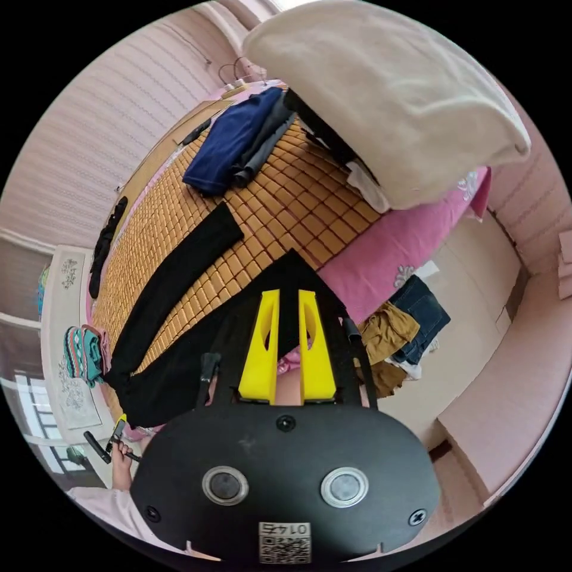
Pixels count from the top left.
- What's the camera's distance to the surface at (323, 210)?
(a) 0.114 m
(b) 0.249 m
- b
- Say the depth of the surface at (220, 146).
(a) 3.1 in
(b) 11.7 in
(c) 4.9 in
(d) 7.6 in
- b
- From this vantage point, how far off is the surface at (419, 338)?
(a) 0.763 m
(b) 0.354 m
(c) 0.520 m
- c
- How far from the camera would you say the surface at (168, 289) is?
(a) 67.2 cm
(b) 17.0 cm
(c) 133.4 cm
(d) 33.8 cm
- d
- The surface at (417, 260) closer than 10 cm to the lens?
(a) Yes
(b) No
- b
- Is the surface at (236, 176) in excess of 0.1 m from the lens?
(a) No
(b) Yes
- b
